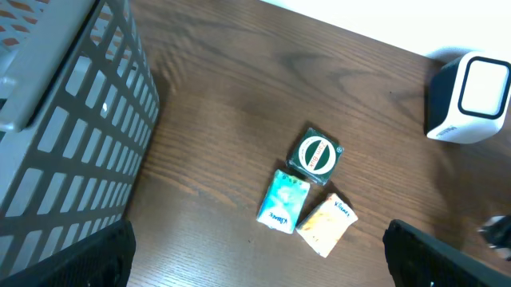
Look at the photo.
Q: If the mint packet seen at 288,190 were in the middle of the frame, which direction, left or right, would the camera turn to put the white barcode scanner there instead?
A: right
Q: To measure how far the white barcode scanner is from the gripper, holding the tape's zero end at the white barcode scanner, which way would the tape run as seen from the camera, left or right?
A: left
